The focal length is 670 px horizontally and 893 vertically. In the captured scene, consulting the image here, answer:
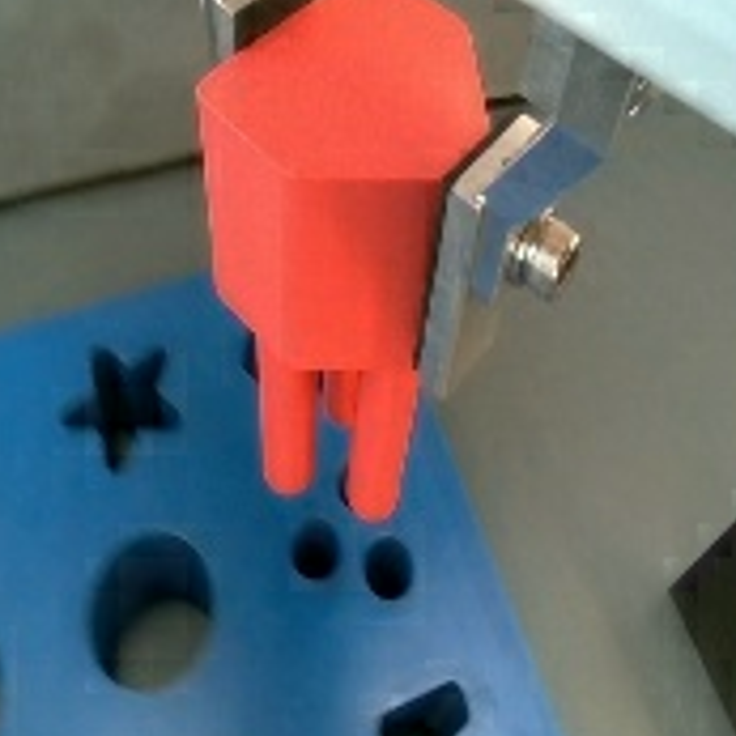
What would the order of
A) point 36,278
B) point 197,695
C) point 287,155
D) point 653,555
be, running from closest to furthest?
point 287,155
point 197,695
point 653,555
point 36,278

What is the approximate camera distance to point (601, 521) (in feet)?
1.03

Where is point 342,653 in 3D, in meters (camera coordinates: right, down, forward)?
(-0.009, 0.072, 0.222)

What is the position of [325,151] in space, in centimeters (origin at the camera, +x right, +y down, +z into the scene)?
(-0.8, -2.9, 12.1)

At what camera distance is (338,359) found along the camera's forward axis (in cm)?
14.2

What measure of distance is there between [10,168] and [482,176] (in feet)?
1.06

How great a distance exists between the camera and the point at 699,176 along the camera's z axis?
1.435ft

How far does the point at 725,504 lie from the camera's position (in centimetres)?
32.8

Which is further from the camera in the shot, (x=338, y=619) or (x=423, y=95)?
(x=338, y=619)

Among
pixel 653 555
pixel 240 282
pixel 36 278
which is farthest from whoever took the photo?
pixel 36 278

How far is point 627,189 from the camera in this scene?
1.390 feet

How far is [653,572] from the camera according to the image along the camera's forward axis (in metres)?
0.31

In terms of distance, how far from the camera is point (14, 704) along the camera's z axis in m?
0.20

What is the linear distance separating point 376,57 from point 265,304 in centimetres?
4.4

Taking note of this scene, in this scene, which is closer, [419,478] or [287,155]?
[287,155]

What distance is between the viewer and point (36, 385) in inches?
9.89

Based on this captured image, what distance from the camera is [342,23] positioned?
5.62 inches

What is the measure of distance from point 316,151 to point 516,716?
16.2cm

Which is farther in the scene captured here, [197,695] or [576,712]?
[576,712]

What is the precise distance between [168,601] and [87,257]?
6.22 inches

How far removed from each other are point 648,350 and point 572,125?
28.9 cm

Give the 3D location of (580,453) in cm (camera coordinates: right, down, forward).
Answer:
(10.2, 3.1, 33.1)

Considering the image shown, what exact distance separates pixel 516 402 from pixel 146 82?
240 millimetres
